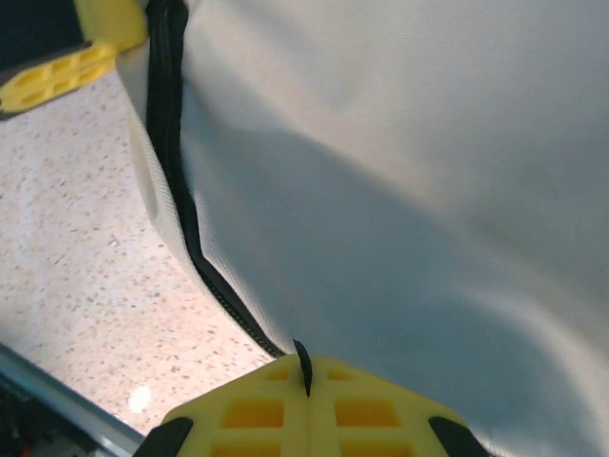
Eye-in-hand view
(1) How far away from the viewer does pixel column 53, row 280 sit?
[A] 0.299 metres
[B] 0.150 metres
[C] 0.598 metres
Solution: A
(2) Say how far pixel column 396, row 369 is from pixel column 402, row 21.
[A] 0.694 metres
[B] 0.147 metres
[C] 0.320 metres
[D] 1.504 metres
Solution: B
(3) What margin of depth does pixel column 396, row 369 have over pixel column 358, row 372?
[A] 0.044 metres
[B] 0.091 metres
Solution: B
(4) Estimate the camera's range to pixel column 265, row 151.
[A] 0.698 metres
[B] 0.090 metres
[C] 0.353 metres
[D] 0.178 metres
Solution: D
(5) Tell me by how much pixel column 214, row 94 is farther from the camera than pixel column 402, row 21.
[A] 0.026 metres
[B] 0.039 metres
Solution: A
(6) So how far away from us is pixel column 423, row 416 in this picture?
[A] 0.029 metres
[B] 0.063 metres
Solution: B
